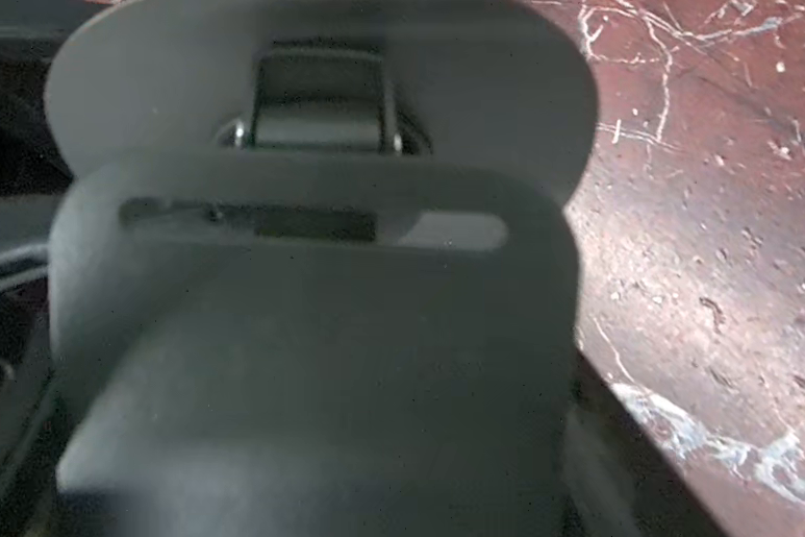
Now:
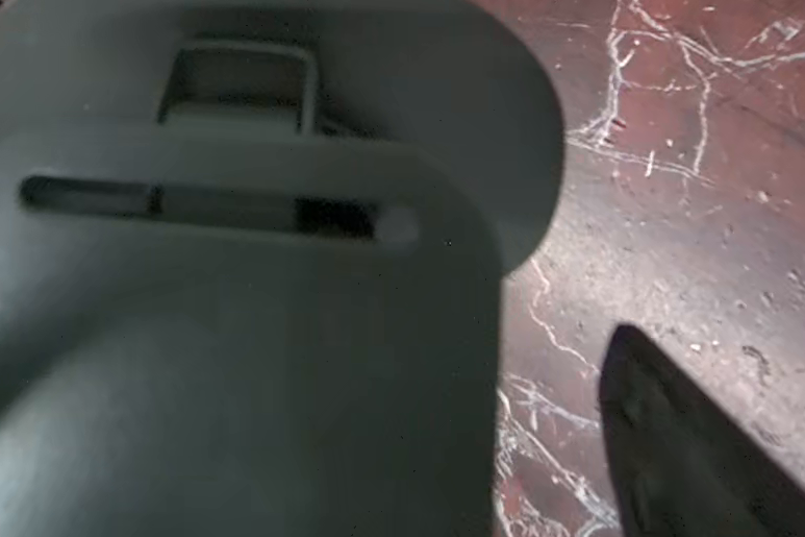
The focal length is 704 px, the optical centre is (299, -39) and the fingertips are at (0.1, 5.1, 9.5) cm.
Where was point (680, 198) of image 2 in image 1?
[644, 163]
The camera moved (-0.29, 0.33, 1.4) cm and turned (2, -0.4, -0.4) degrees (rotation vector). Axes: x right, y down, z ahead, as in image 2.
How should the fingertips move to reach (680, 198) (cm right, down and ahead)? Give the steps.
In image 1: (644, 163)
Lens distortion: small
Corrected for the turn = (644, 163) rotated by (-2, 0.4, 0.4) degrees = (652, 193)
Disparity in x = 652 - 680 = -28 px
Pixels from centre = 652 - 299 = 353 px
Depth = (focal length · move right - pixels from centre · move ahead) / disparity = (704 · (-0.29) - 353 · 1.4) / (-28) = (-204.16 - 494.2) / (-28) = -698.36 / (-28) = 24.9 cm
Right of the camera ≈ 13.5 cm
Down from the camera ≈ 7.8 cm
Offset = (right, down, depth) - fingertips = (13.5, 7.8, 24.9) - (0.1, 5.1, 9.5) = (13.4, 2.7, 15.4) cm
If I closed now, would that point be between the fingertips? no
